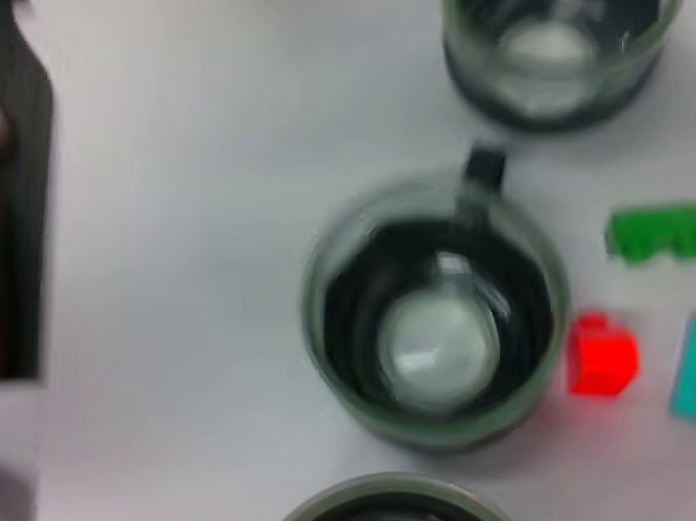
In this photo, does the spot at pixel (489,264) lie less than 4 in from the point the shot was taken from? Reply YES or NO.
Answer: NO
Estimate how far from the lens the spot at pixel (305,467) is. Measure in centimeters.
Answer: around 24.3 cm
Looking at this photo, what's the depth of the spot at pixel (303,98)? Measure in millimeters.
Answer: around 289 mm
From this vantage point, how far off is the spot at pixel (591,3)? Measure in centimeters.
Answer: around 27.1 cm
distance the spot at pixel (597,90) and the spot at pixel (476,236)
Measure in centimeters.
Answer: around 6.2 cm
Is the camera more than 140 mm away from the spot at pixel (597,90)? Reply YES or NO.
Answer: YES
